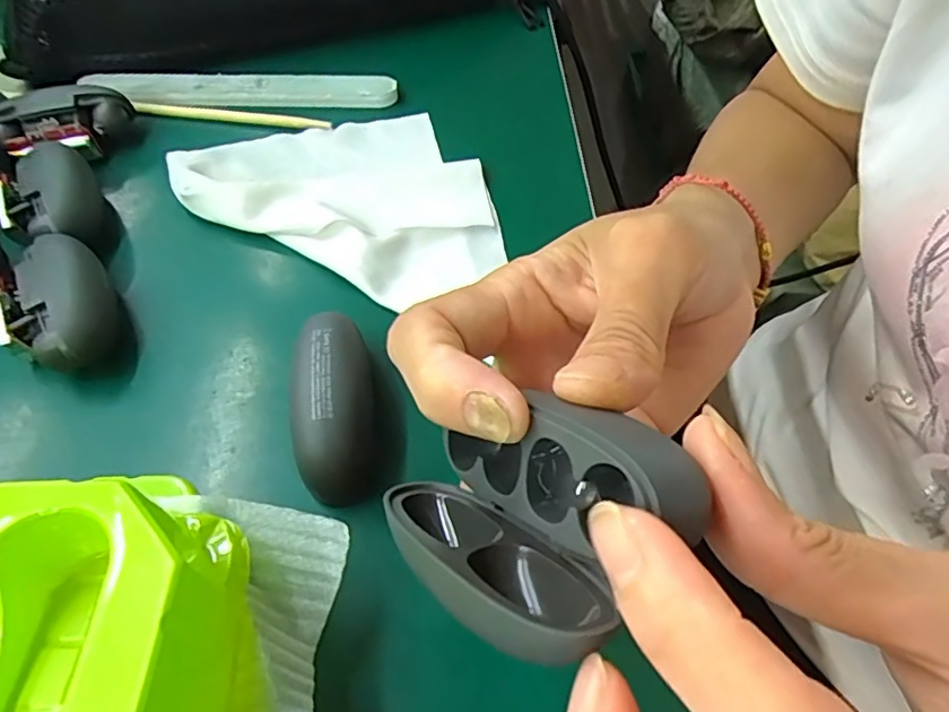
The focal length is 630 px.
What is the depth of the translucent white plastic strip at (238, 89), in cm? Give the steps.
Edges: (77, 83), (397, 87)
Actual span ≈ 17.3 cm
Span in pixels = sqrt((397 - 77)^2 + (87 - 83)^2) = 320 px
Depth = focal length * actual span / span in pixels = 630 * 17.3 / 320 = 34.1 cm
